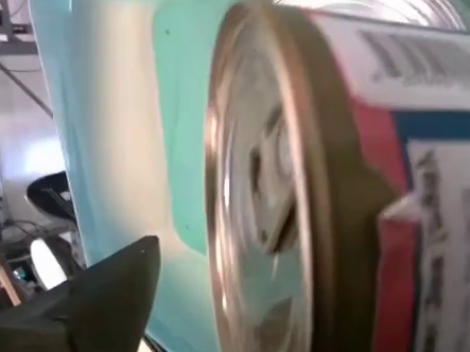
my fingertips and the can near x=387, y=132, less than 3 centimetres apart? Write 1 for yes and 0 for no. Answer: 0
